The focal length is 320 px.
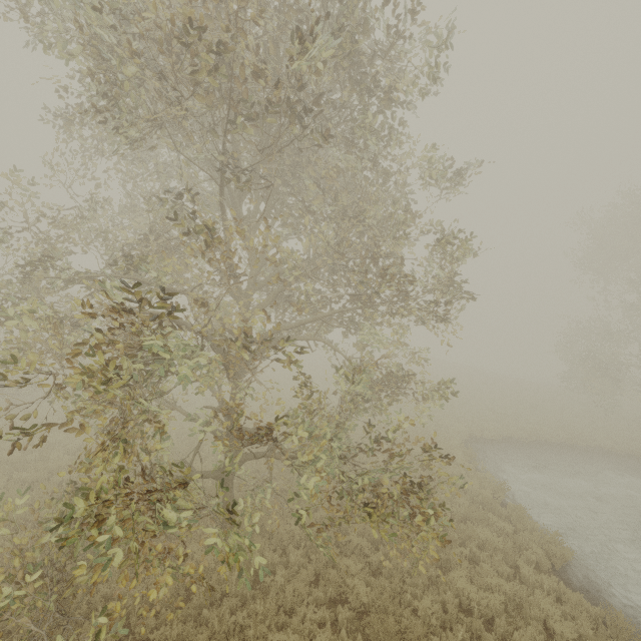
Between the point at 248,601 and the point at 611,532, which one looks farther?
the point at 611,532

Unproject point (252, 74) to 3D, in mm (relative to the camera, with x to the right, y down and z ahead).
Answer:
(-956, -3476, 4531)

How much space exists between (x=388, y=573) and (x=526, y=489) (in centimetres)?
894

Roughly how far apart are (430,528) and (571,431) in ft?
64.5

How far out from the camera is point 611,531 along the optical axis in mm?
11414

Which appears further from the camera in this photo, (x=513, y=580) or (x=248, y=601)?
(x=513, y=580)

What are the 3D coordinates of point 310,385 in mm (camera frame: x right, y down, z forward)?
(-203, 1379, 6844)

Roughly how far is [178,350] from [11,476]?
10790mm

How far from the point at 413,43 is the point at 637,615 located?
1371 centimetres

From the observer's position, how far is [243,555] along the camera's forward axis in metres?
3.58

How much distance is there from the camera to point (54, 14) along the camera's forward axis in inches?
195

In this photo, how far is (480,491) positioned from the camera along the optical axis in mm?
12031

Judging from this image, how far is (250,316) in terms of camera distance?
8.47m

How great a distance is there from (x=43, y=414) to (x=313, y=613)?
15.2 meters

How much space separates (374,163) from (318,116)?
1.56m

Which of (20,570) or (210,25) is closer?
(20,570)

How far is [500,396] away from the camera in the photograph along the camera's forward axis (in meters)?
28.0

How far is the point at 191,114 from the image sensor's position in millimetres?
5703

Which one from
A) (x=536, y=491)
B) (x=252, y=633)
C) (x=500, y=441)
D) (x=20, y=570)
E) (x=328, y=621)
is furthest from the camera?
(x=500, y=441)

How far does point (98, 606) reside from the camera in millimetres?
6066

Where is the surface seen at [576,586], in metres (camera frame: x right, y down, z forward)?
(6.85, 7.12, 8.58)

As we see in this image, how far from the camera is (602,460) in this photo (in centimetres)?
1730

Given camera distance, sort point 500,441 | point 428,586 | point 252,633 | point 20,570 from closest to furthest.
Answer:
point 20,570 → point 252,633 → point 428,586 → point 500,441
